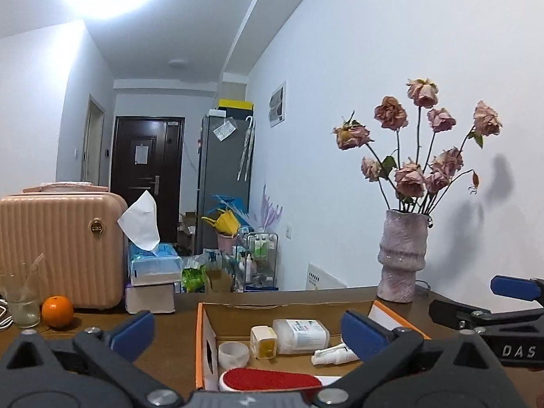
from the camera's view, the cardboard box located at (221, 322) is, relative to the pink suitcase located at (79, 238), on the right.
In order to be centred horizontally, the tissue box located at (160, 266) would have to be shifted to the right.
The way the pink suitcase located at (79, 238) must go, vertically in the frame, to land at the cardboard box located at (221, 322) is down.
